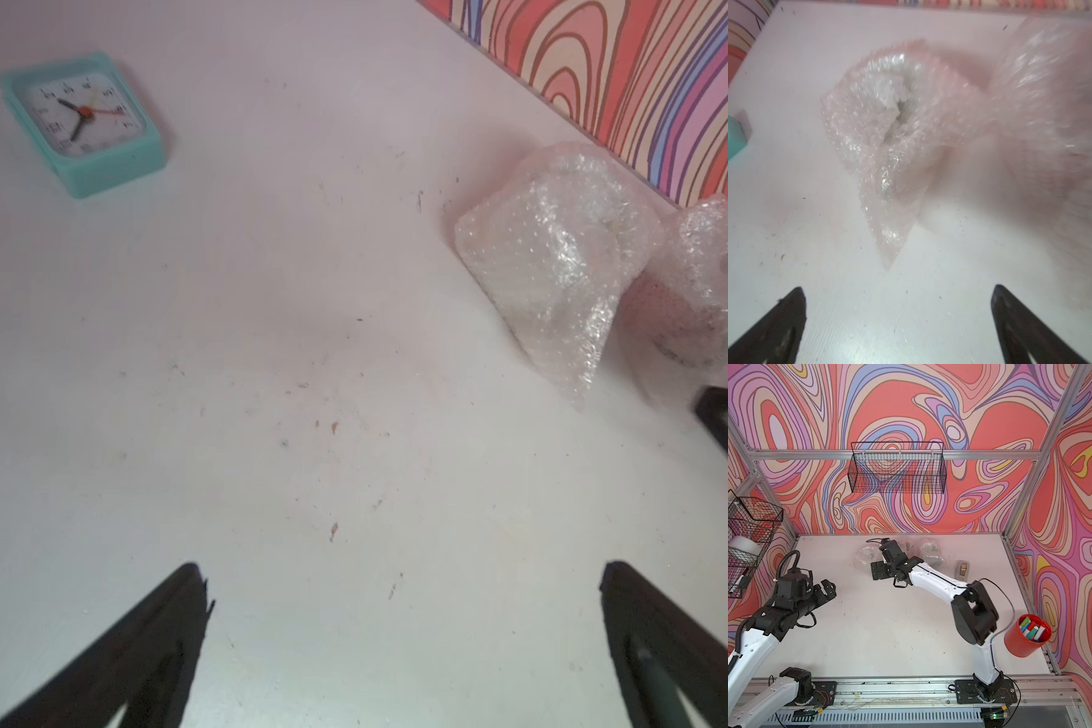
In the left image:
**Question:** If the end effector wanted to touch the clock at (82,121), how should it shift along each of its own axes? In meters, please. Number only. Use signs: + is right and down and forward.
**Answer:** -0.184, -0.096, 0.207

